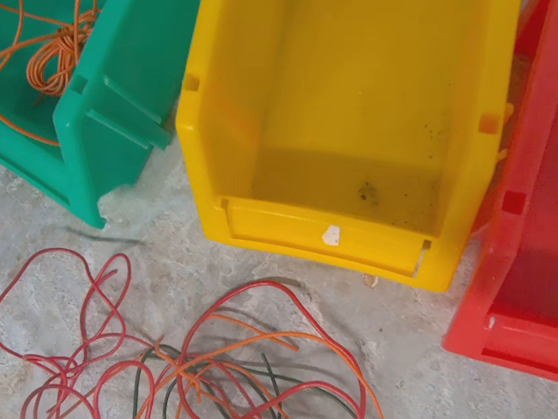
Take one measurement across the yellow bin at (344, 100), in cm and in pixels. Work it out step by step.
Real size ≈ 12.2 cm
Opposite edges: (202, 1), (510, 64)
Size in the image = √((510 - 202)² + (64 - 1)²) = 314 px
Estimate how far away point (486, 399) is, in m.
0.231
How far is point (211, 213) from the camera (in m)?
0.215
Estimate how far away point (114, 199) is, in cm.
27.8
